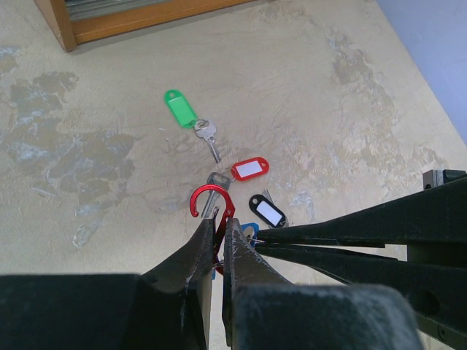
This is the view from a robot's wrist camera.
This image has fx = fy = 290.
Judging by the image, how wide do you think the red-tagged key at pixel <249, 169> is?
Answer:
2.2 cm
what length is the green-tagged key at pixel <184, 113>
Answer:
4.9 cm
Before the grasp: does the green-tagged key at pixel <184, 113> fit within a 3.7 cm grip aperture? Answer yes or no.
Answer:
yes
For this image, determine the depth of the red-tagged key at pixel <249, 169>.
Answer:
32.2 cm
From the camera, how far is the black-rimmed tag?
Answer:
31.9 cm
